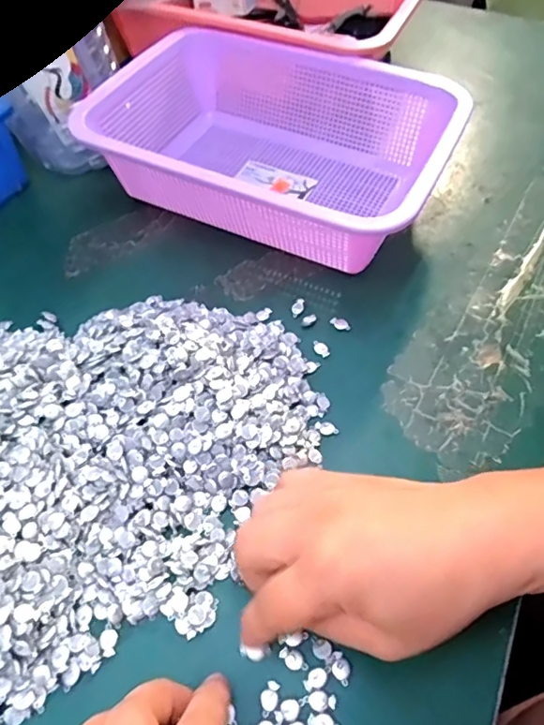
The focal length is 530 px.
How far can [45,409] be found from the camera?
308mm

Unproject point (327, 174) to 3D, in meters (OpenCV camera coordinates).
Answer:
(0.048, -0.162, 0.458)

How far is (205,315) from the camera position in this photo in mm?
356

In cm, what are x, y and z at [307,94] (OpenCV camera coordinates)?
(3.1, -23.3, 46.1)

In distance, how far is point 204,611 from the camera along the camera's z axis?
0.859 feet

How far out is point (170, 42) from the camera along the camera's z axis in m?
0.463

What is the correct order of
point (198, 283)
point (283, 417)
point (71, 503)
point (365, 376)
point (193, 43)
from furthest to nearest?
point (193, 43), point (198, 283), point (365, 376), point (283, 417), point (71, 503)

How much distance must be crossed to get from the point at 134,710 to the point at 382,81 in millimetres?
443

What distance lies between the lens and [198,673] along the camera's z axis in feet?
0.817

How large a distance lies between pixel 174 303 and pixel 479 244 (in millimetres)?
240

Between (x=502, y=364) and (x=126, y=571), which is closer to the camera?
(x=126, y=571)

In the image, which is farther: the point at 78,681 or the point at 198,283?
the point at 198,283

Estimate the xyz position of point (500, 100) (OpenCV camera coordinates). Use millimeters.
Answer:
(227, -260, 527)

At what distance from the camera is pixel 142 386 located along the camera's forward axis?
0.303m

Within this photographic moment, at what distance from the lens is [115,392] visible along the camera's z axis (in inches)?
12.04

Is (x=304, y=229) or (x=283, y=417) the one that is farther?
(x=304, y=229)

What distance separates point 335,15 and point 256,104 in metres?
0.199

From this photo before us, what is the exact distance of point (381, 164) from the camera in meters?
0.456

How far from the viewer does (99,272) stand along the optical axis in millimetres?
399

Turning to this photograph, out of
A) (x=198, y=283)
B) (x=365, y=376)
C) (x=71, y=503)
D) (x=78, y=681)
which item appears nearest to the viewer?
(x=78, y=681)

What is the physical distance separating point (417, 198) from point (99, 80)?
0.282 meters

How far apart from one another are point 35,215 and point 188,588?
333 millimetres

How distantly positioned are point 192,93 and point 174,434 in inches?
13.68
